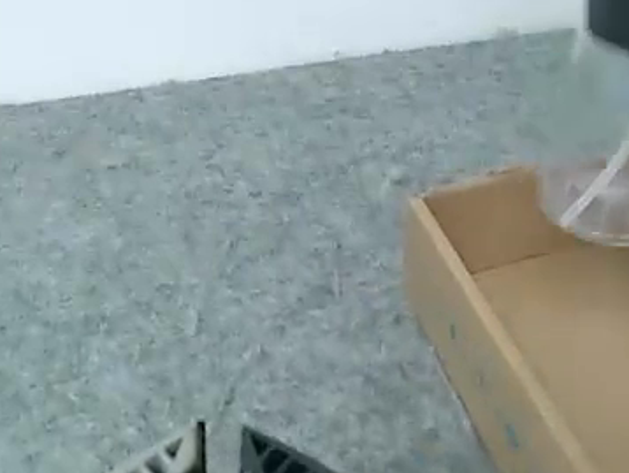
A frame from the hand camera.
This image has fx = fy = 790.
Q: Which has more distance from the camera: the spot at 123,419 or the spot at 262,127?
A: the spot at 262,127
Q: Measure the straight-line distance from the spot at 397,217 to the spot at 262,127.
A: ~106 mm
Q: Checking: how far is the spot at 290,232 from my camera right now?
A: ~409 mm
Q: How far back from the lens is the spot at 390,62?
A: ~519 mm
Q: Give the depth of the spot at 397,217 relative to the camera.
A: ~420 mm
